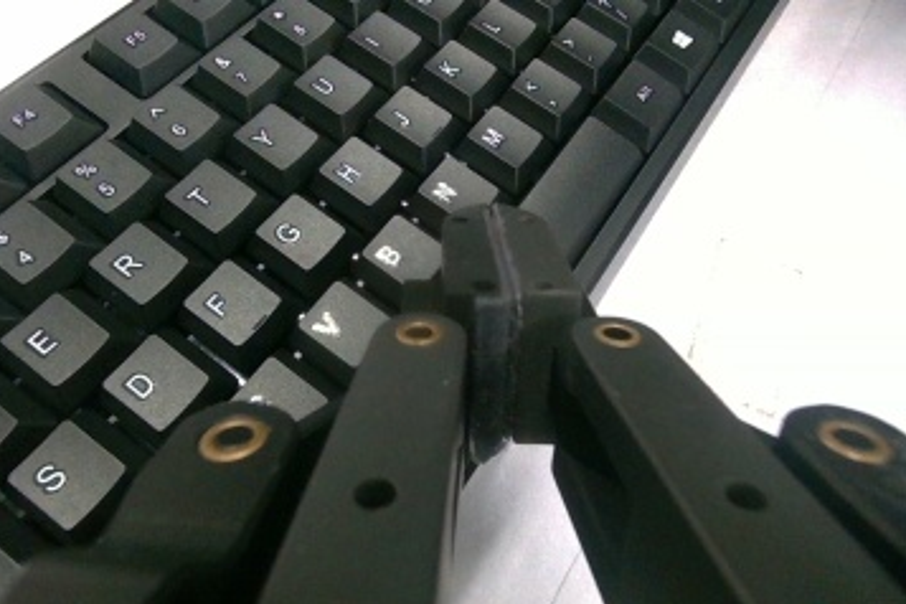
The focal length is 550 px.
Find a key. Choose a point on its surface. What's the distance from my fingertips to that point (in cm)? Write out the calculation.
Where the fingertips would meet: pixel (473, 280), depth ≈ 10.8 cm
Key: pixel (140, 57), depth ≈ 12.0 cm
Forward = object depth − fingertip depth = 12.0 − 10.8 = 1.2 cm
Right of the fingertips ≈ -7.2 cm
Down from the fingertips ≈ -5.0 cm
Distance = √(forward² + right² + down²) = √(1.2² + (-7.2)² + (-5.0)²) = 8.8 cm
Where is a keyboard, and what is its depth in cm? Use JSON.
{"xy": [181, 204], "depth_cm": 10.7}
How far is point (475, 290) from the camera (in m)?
0.081
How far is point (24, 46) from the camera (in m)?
0.143
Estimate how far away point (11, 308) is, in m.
0.100
